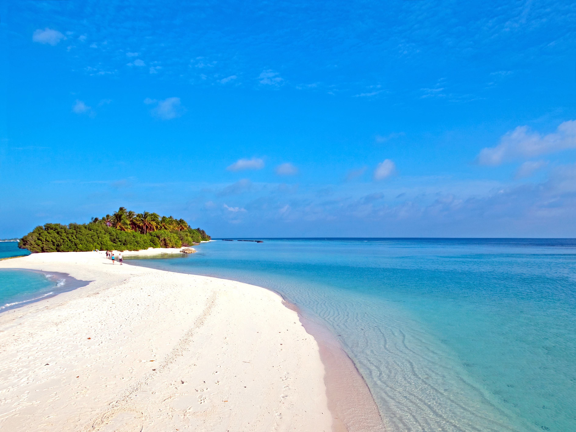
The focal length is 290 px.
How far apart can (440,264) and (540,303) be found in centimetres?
2799

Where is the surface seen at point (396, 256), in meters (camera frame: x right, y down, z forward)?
(22.94, 8.57, 61.44)

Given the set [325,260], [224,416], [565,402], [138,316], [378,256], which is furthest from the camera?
[378,256]

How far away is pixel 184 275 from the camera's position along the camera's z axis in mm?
25812

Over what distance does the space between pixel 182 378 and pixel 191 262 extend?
4063cm

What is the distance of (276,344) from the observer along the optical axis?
9.97 meters

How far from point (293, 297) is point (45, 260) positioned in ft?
124

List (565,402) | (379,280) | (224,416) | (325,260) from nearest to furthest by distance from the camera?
(224,416) < (565,402) < (379,280) < (325,260)

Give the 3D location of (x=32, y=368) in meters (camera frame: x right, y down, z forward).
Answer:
(-6.46, 3.87, 7.36)

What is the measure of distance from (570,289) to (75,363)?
3112 centimetres

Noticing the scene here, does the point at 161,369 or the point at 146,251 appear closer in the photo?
the point at 161,369

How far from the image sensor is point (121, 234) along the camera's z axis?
210 ft

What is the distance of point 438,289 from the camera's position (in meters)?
22.4

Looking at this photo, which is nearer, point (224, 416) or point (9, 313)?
point (224, 416)

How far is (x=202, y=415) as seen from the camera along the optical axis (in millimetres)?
5789

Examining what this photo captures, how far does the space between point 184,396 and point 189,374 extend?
0.99m

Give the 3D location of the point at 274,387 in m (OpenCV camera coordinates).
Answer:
(-0.34, 4.21, 7.16)

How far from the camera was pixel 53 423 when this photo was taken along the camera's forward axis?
17.3 ft

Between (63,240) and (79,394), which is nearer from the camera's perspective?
(79,394)

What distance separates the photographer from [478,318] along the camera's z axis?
14508 millimetres

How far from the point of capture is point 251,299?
16.8 metres

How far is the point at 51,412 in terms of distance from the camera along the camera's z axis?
5629mm

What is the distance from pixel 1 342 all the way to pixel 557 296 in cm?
2924
